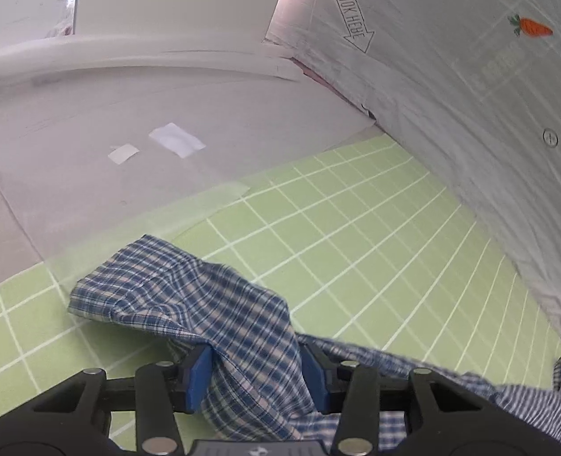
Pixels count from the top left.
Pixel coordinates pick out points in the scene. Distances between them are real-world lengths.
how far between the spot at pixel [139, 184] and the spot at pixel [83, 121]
I get 5.3 inches.
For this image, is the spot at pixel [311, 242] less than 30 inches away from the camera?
Yes.
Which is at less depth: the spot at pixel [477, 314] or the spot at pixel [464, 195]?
Looks like the spot at pixel [477, 314].
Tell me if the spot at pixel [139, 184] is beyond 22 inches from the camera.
No.
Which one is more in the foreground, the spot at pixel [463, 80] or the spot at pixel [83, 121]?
The spot at pixel [83, 121], I think.
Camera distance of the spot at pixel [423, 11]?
The depth is 17.3 inches.
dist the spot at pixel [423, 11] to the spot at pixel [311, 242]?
Close to 18.3 inches.
